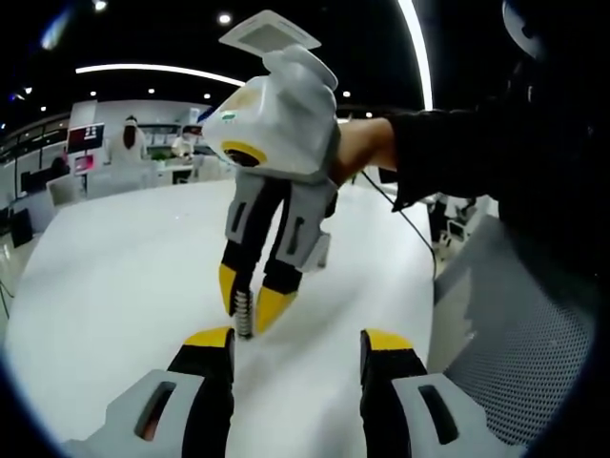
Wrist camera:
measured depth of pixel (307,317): 8.4 in.
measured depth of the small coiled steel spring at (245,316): 6.4 in.
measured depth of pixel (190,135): 146.0 in.
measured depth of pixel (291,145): 3.8 in.
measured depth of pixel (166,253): 11.3 in.
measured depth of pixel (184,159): 100.8 in.
